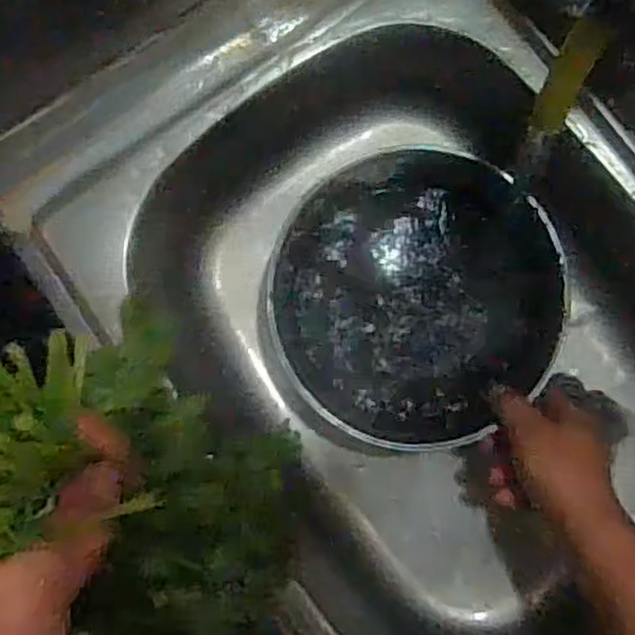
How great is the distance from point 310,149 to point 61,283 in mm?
288

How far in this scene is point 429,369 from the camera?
2.243 feet

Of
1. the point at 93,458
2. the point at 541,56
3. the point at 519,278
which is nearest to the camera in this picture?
the point at 93,458

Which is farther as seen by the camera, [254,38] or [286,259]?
[286,259]

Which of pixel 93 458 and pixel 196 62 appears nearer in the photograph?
pixel 93 458

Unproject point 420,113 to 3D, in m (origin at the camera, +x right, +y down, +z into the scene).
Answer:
(0.109, -0.215, 0.731)

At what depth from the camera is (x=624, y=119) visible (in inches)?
20.56

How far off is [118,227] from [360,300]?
0.24 metres

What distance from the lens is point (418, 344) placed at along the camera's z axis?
2.249ft

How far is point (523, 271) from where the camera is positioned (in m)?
0.67

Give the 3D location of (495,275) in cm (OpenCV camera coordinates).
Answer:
(16.9, -4.1, 67.7)

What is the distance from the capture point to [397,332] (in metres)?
0.69

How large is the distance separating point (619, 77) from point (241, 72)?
0.960 feet

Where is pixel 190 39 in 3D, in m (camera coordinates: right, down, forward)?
(-0.098, -0.214, 0.534)

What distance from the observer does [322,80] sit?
733mm

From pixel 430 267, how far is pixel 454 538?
249 millimetres

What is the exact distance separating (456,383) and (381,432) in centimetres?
8.2

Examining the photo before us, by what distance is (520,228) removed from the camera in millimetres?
666

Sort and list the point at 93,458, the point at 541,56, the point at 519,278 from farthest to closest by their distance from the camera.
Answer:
1. the point at 519,278
2. the point at 541,56
3. the point at 93,458

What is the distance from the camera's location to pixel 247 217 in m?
0.71

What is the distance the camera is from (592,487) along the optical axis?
0.46 meters

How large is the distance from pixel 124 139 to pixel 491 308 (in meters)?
0.36
